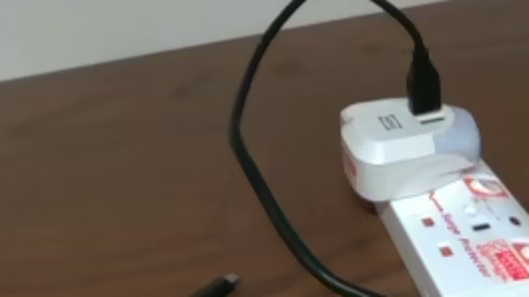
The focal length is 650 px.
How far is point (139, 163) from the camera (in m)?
0.461
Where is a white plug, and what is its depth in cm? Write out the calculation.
Position in the image: (407, 153)
Edges: (345, 156), (478, 136)
Size in pixels = sqrt((478 - 345)**2 + (156 - 136)**2) = 134 px
Actual size ~ 6.9 cm
Distance = focal length * actual size / size in pixels = 650 * 6.9 / 134 = 33.5 cm
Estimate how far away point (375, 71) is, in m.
0.518
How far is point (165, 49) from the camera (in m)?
0.616
